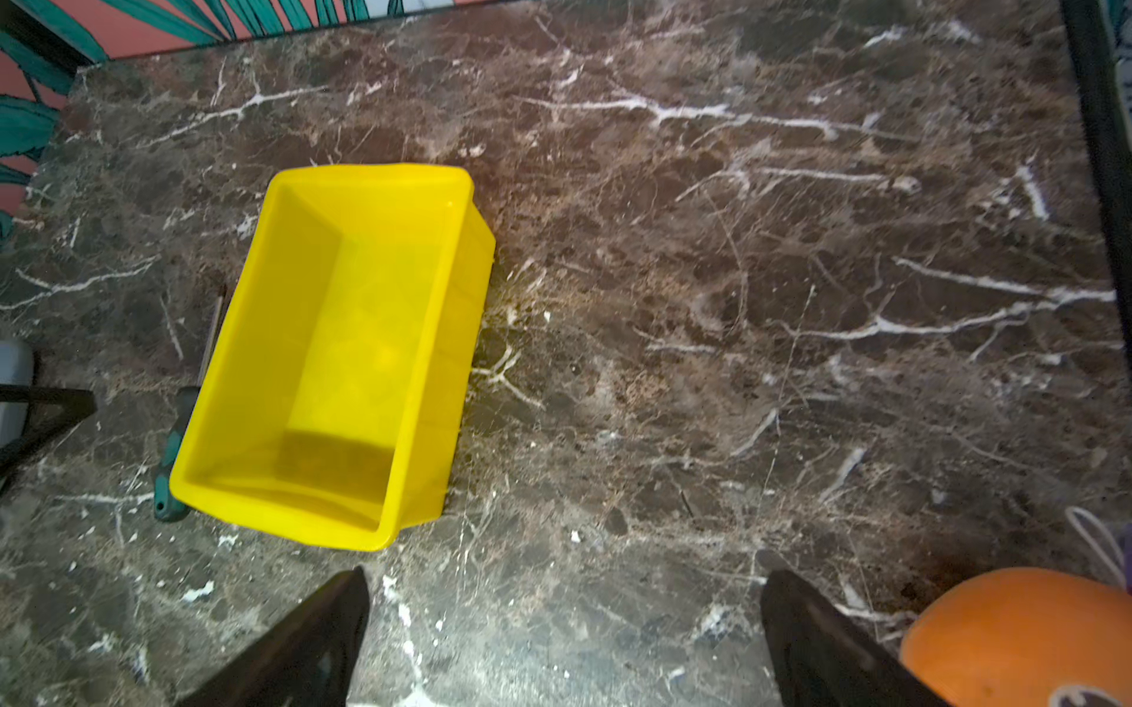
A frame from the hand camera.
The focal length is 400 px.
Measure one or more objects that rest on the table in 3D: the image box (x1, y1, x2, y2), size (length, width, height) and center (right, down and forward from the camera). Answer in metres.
- yellow plastic bin: [170, 164, 495, 550], [0.240, 0.170, 0.080], [-0.156, -0.004, 0.303] m

